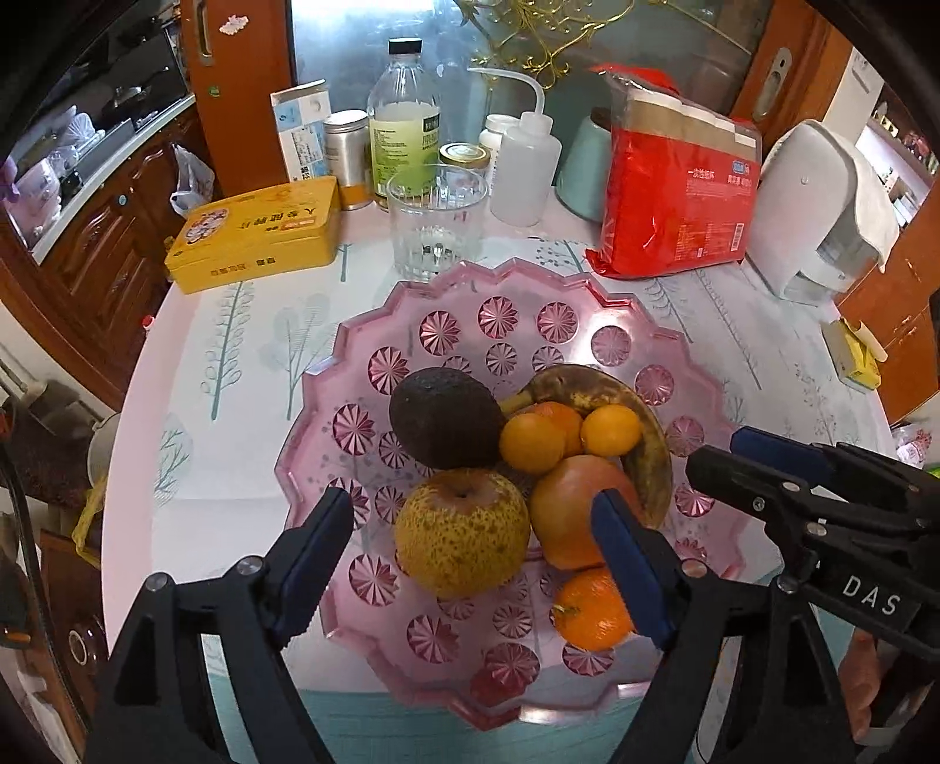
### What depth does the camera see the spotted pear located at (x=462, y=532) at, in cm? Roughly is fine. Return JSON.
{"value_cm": 15}

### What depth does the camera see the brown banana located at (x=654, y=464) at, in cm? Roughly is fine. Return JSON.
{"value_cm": 20}

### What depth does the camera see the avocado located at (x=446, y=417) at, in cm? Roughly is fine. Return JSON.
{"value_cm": 19}

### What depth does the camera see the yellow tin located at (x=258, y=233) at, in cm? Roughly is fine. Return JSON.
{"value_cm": 27}

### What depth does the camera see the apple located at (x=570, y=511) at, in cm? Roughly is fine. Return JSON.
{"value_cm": 17}

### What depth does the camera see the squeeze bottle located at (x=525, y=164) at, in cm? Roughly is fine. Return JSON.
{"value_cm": 30}

